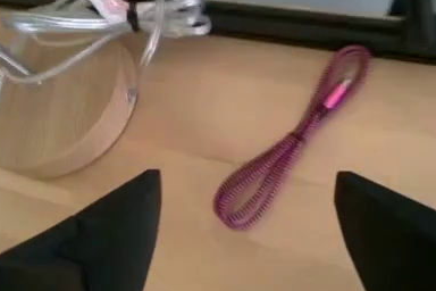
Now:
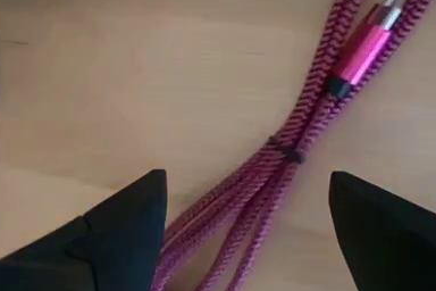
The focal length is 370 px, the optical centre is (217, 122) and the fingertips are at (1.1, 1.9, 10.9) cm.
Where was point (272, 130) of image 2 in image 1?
[289, 130]
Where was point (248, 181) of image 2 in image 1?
[275, 152]
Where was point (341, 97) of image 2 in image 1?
[323, 114]
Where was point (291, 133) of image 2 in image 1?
[299, 129]
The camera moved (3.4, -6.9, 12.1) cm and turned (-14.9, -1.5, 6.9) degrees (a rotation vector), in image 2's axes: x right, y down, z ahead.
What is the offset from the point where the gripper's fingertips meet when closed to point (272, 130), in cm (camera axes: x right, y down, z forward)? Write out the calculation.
Same point in image 1: (289, 130)
Lens distortion: small
Corrected for the turn = (289, 130) rotated by (14.9, 1.5, -6.9) degrees = (296, 22)
Parallax in y = 22 - 130 = -108 px
Pixels from centre = 22 - 122 = -100 px
Depth = (focal length · move down - pixels from centre · move ahead) / parallax = (370 · (-6.9) - (-100) · 12.1) / (-108) = (-2553 - (-1210)) / (-108) = -1343 / (-108) = 12.4 cm
Right of the camera = (x - centre x) · depth / focal length = (272 - 217) · 12.4 / 370 = 1.8 cm
Down from the camera = (y - centre y) · depth / focal length = (130 - 122) · 12.4 / 370 = 0.3 cm
Offset = (right, down, depth) - fingertips = (1.8, 0.3, 12.4) - (1.1, 1.9, 10.9) = (0.7, -1.6, 1.5) cm
Would the fingertips close on that exact spot? no
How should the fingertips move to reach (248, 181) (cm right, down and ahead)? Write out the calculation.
Same point in image 1: (275, 152)
Lens distortion: small
Corrected for the turn = (275, 152) rotated by (14.9, 1.5, -6.9) degrees = (283, 47)
Parallax in y = 47 - 181 = -134 px
Pixels from centre = 47 - 122 = -75 px
Depth = (focal length · move down - pixels from centre · move ahead) / parallax = (370 · (-6.9) - (-75) · 12.1) / (-134) = (-2553 - (-907.5)) / (-134) = -1645.5 / (-134) = 12.3 cm
Right of the camera = (x - centre x) · depth / focal length = (248 - 217) · 12.3 / 370 = 1.0 cm
Down from the camera = (y - centre y) · depth / focal length = (181 - 122) · 12.3 / 370 = 2.0 cm
Offset = (right, down, depth) - fingertips = (1.0, 2.0, 12.3) - (1.1, 1.9, 10.9) = (-0.1, 0.1, 1.4) cm
Would the fingertips close on that exact spot? maybe
